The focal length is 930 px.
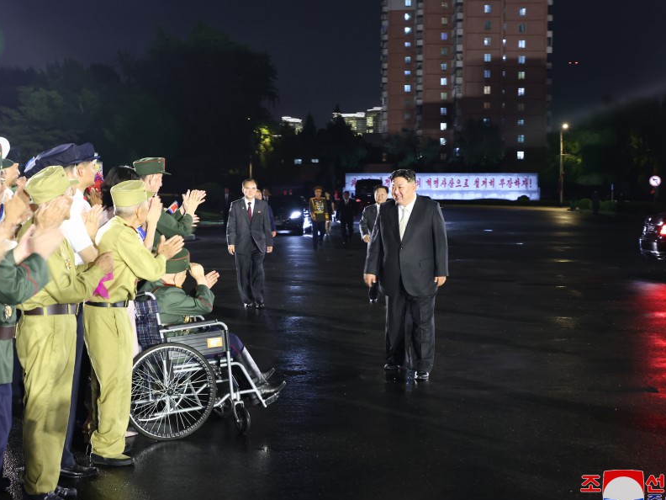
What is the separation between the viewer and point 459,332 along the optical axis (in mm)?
11643

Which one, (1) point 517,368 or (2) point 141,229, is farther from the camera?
(1) point 517,368

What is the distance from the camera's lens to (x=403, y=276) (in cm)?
889

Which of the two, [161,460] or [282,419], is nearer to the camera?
[161,460]

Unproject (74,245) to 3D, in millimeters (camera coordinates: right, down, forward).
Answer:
(-1505, -27, 5373)

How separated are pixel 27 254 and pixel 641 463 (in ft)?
13.4

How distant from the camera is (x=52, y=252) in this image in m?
4.46

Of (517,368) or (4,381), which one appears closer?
(4,381)

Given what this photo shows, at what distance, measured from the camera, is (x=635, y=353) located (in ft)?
33.0

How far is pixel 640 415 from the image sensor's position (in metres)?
7.34

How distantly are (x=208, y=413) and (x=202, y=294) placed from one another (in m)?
0.91

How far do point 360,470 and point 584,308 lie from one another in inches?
341

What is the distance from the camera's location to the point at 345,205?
29.9 m

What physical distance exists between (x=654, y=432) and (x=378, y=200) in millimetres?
10218

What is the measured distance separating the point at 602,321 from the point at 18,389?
7780mm

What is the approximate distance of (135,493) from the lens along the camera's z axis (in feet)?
17.9

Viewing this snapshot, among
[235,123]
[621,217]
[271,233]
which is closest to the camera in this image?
[271,233]

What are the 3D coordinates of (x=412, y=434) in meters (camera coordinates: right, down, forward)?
(0.57, 1.34, 6.76)

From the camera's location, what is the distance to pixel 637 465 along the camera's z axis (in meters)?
6.00

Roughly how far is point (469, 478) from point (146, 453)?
2.19m

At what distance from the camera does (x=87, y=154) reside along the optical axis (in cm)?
600

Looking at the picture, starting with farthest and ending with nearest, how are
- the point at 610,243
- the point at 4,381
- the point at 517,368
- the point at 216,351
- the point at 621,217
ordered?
the point at 621,217, the point at 610,243, the point at 517,368, the point at 216,351, the point at 4,381

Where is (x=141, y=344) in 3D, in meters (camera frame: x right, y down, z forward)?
(-1.37, 0.68, 6.63)
